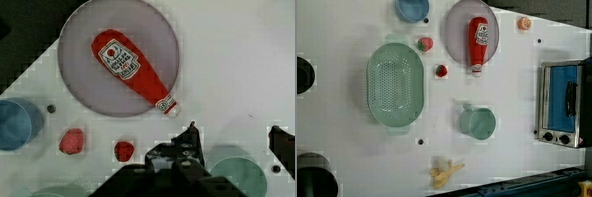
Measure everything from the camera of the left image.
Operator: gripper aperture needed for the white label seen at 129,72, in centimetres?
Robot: 7.2
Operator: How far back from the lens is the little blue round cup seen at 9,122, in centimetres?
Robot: 53.8
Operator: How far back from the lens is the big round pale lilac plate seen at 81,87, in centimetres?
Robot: 54.9
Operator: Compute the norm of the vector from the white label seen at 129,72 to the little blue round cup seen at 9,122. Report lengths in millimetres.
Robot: 262
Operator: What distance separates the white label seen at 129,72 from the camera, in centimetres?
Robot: 51.4
